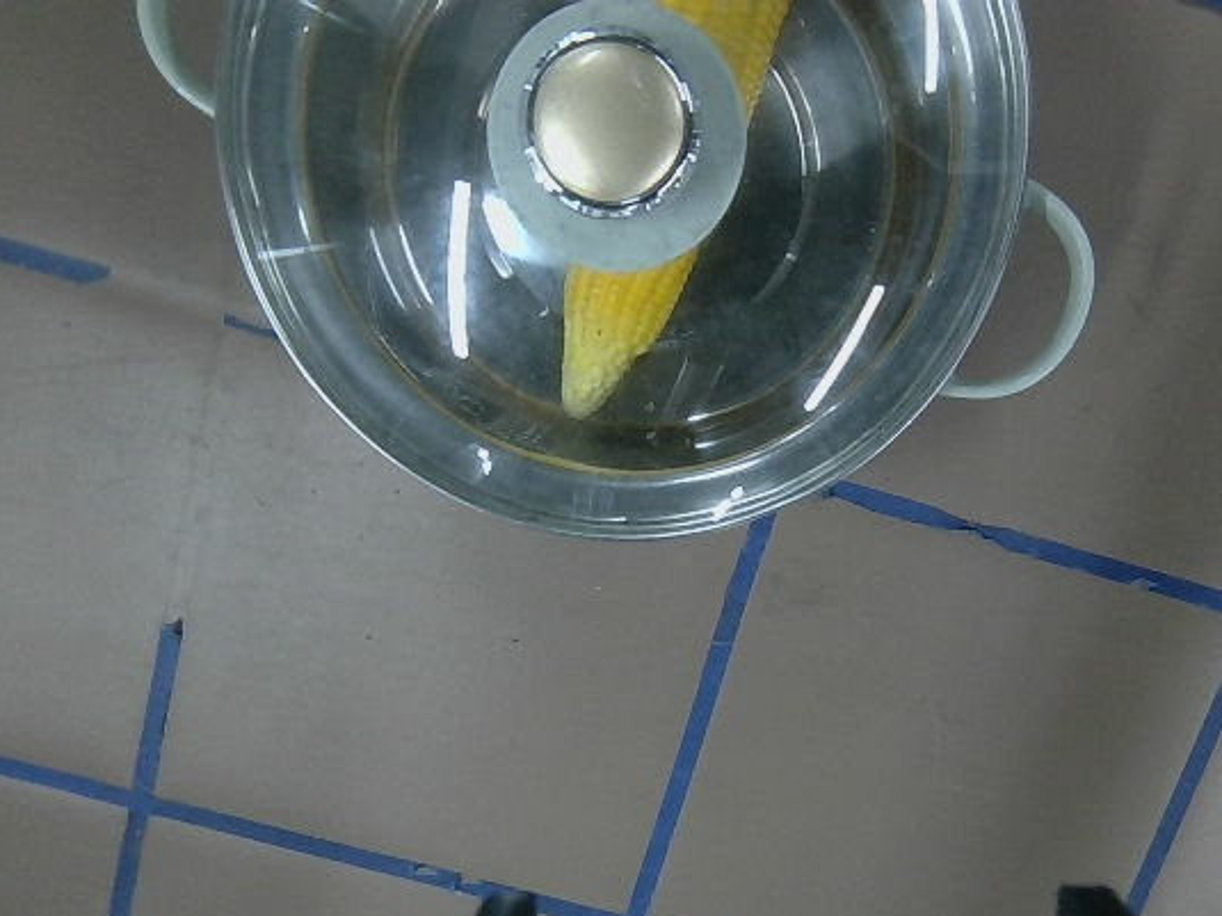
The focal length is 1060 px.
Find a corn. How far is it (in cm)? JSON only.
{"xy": [615, 314], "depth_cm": 37.1}
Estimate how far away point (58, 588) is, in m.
0.485
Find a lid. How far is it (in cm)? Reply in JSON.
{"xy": [631, 263], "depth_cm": 29.5}
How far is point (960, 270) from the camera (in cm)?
33.4
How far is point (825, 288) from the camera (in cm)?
41.6
